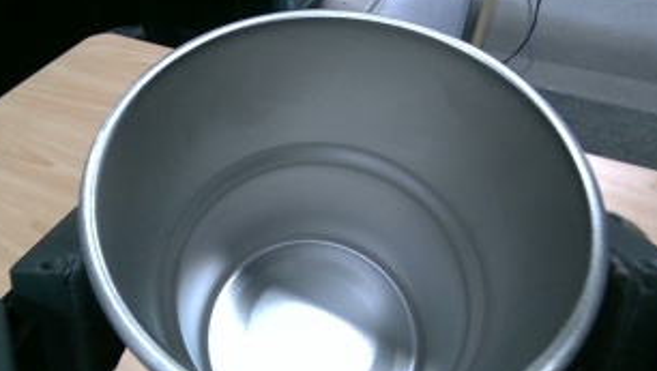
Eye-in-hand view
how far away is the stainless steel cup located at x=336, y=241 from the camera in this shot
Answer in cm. 13.6 centimeters
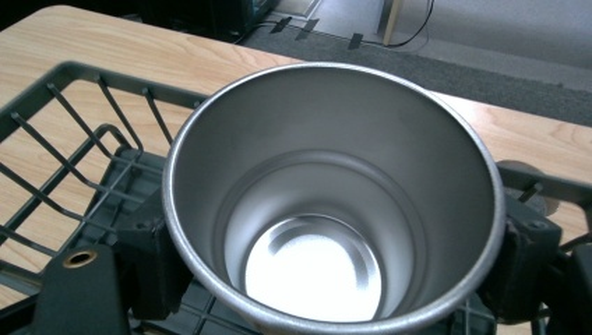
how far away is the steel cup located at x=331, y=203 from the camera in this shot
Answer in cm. 13.0 centimeters
